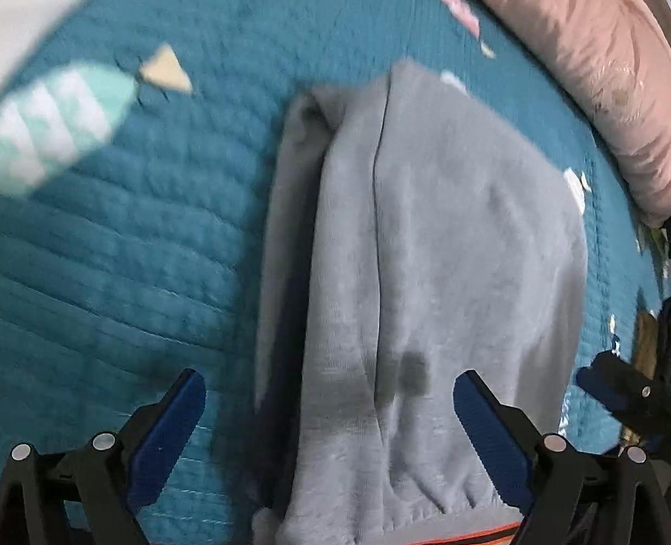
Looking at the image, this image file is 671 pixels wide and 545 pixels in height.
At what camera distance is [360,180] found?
13.5 centimetres

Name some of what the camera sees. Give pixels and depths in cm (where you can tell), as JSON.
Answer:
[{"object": "pink duvet", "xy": [594, 43]}, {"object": "folded grey garment", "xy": [427, 270], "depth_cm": 14.5}, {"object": "teal quilted bedspread", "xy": [124, 237], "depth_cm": 12.8}]

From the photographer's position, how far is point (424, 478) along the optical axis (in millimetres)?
147

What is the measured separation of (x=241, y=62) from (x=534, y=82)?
399 millimetres

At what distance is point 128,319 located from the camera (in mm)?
125

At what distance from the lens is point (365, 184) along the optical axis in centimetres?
13.5

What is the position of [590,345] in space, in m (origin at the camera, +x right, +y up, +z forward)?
(0.324, -0.089, 0.321)

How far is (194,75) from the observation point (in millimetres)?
147

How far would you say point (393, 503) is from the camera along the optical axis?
14.3 centimetres

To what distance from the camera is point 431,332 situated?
14.5cm

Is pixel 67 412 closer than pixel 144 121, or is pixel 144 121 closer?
pixel 67 412

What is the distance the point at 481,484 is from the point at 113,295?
231 mm

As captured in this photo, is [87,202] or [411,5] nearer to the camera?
[87,202]

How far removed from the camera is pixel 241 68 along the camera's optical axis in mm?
160

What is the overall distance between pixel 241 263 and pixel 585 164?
0.523 metres

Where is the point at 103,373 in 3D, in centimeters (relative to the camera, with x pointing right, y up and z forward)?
(-10.3, -4.4, 11.6)

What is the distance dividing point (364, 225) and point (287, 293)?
0.048 m
